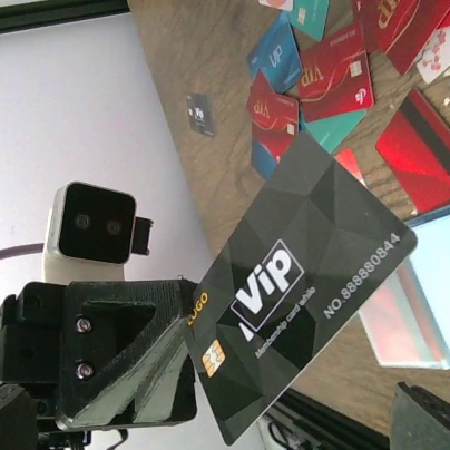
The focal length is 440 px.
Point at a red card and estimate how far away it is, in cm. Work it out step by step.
Location: (335, 81)
Opposite edges: (325, 39), (341, 114)
Span in pixels = √((341 − 325)² + (114 − 39)²) = 77 px
Physical span ≈ 5.4 cm
Distance = focal length × physical span ÷ span in pixels = 440 × 5.4 ÷ 77 = 30.9 cm
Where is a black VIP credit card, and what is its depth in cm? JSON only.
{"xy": [315, 243], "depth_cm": 12.0}
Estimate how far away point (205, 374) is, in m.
0.149
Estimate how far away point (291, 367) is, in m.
0.120
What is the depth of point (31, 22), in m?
0.733
